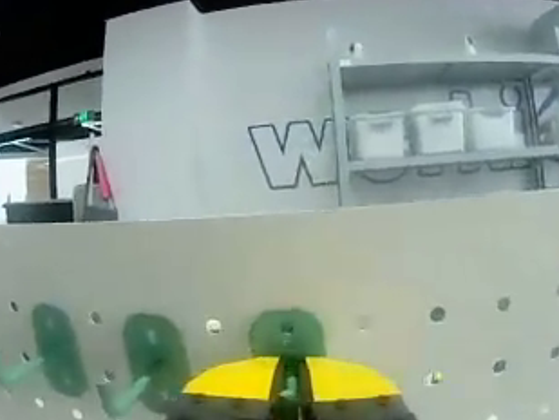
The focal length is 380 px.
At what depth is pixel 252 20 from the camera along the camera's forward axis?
8.639 ft

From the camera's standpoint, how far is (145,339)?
133 millimetres

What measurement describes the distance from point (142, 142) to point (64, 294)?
2.658 m

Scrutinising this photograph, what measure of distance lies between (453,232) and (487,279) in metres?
0.022

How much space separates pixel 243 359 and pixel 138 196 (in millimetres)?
2659

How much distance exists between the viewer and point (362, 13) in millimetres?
2502

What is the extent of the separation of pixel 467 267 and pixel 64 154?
411.1 cm

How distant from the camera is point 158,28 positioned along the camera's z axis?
8.418 feet

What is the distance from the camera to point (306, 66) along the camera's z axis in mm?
2591

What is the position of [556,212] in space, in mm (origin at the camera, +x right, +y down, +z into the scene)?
(100, 3, 113)

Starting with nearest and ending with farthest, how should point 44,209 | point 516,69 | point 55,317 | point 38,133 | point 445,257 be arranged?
point 445,257, point 55,317, point 516,69, point 44,209, point 38,133

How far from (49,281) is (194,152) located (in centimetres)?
254.9

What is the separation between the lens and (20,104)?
3.567 metres

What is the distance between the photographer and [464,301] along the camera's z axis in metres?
0.118

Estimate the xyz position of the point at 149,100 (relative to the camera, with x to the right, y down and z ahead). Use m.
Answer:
(-0.947, -0.778, 2.579)

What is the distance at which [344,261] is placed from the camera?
0.123 m

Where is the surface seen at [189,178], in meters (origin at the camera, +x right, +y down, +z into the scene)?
(-0.615, -0.210, 2.554)

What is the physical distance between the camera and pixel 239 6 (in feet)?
9.152

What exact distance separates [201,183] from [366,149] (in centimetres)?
122.6

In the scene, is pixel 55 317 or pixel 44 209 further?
pixel 44 209

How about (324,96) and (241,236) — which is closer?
(241,236)

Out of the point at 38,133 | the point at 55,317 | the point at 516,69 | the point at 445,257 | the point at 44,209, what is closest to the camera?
the point at 445,257
